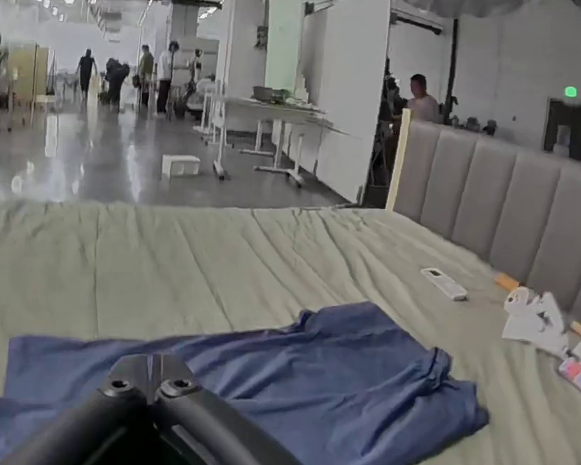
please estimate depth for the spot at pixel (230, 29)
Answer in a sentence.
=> The distance between the lens and the spot at pixel (230, 29) is 18.7 feet.
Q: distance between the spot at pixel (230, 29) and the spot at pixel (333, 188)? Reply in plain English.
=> Straight-line distance, the spot at pixel (230, 29) to the spot at pixel (333, 188): 11.8 feet.
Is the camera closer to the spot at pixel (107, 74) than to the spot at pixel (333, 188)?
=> No
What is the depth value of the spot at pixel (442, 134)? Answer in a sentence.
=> From the viewpoint of this photo, the spot at pixel (442, 134) is 4.4 feet away.
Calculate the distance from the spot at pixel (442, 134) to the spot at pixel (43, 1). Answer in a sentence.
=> In the real scene, the spot at pixel (442, 134) and the spot at pixel (43, 1) are separated by 25.3 feet, point to point.
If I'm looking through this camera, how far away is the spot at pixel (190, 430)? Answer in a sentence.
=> The spot at pixel (190, 430) is at a depth of 0.3 feet.
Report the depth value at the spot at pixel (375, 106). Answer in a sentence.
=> Looking through the camera, the spot at pixel (375, 106) is about 10.0 feet away.
